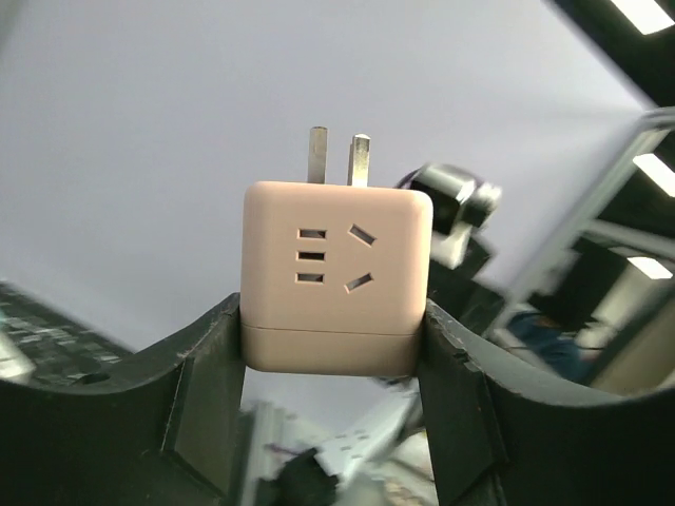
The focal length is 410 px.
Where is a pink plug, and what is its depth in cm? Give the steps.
Position in the image: (335, 275)
Endpoints: (243, 247), (428, 257)
Span in the image = √((428 − 243)² + (257 − 247)²) = 185 px
Actual span ≈ 5.4 cm
Depth = focal length × actual span ÷ span in the image = 410 × 5.4 ÷ 185 = 12.0 cm
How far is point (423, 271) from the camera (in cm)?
12.0
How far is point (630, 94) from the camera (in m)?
0.763
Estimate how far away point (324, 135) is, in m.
0.136
